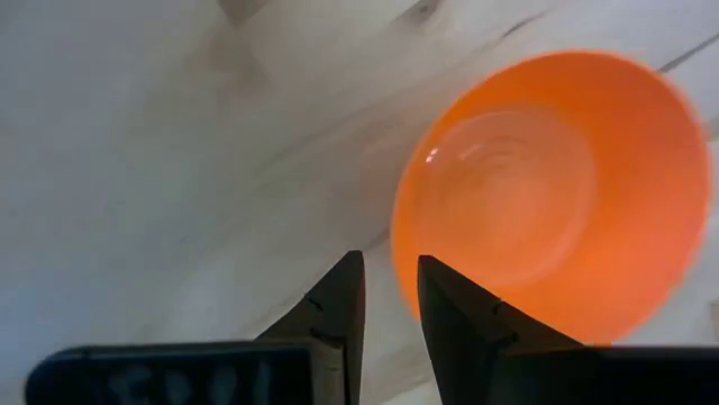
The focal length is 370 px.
my fingertips and the orange mini bowl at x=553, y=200, less than 6.9 inches apart? Answer: yes
